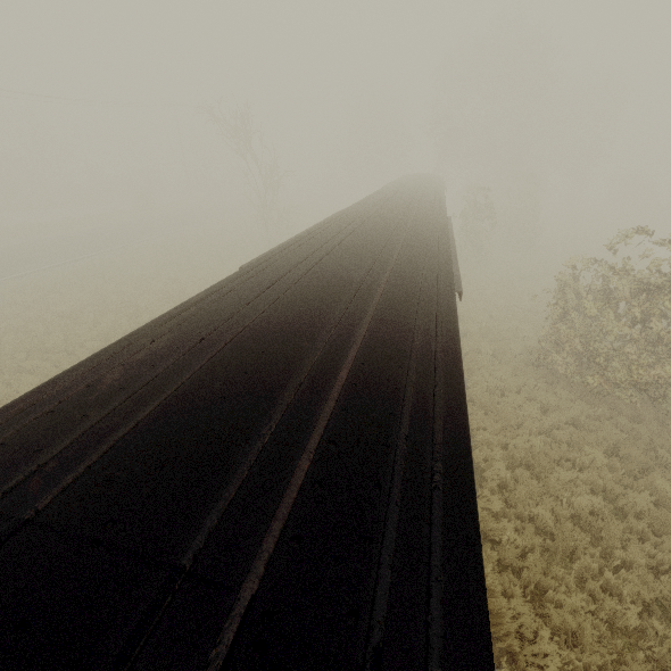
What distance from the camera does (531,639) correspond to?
5.96 m

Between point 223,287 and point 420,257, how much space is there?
11.7 ft

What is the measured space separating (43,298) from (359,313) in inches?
836

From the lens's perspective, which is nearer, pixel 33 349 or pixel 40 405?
pixel 40 405

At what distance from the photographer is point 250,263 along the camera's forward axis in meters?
6.39

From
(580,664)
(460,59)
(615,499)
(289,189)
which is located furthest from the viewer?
(289,189)

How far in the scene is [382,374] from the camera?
10.1ft

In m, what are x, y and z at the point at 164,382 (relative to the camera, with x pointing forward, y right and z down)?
(2.78, -1.30, 0.36)

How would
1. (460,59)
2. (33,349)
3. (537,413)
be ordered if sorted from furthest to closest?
(460,59) → (33,349) → (537,413)

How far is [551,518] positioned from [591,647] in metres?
2.34

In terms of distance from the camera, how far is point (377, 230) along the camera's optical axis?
819cm

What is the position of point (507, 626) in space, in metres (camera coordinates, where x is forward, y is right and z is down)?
(5.95, 2.82, 4.74)

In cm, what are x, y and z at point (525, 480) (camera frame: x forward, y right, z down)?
(914, 479, 364)

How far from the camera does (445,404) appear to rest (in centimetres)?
293

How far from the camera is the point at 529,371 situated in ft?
42.4

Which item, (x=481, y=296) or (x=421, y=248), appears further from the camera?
(x=481, y=296)

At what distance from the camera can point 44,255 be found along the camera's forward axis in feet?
79.9

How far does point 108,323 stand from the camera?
50.0ft

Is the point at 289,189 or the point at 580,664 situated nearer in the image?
the point at 580,664

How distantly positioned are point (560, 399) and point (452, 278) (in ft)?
27.2

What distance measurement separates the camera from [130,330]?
1543cm
